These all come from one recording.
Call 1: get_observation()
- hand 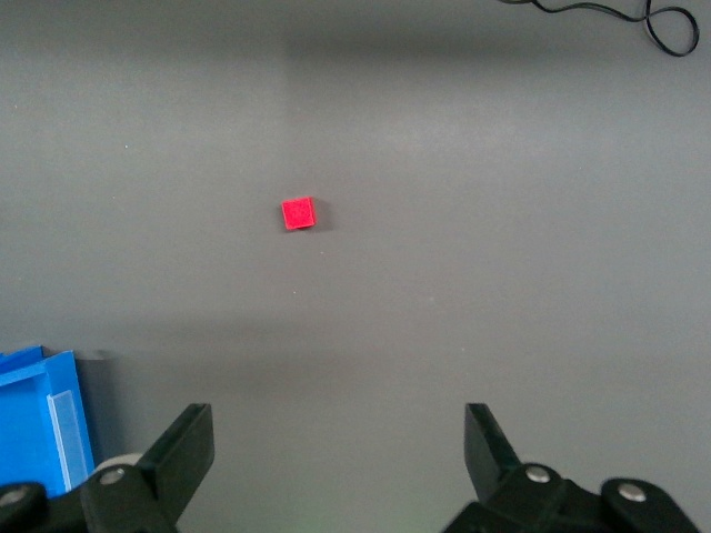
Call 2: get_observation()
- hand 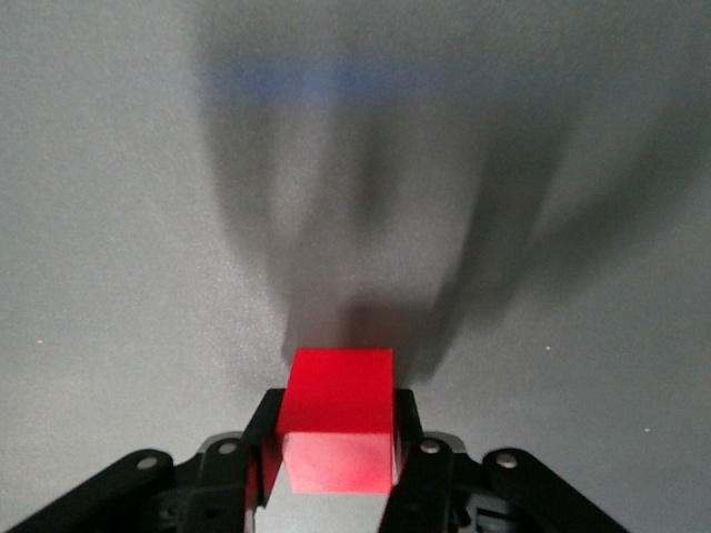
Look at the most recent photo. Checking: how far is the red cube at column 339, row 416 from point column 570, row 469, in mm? 124 mm
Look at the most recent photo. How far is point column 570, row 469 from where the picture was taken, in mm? The camera is 190 mm from point column 570, row 469.
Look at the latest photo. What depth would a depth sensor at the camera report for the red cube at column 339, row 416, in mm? The red cube at column 339, row 416 sits about 132 mm away.
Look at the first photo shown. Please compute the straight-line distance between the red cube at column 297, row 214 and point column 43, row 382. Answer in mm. About 401 mm apart.
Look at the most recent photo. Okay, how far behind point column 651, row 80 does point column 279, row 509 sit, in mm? I'd say 121 mm.
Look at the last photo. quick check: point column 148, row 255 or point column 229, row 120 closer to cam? Point column 229, row 120 is the nearer one.
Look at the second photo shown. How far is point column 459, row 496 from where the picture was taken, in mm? The camera is 104 mm from point column 459, row 496.
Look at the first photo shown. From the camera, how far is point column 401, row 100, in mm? It's about 556 mm away.
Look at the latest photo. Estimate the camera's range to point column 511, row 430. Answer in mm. About 177 mm from the camera.
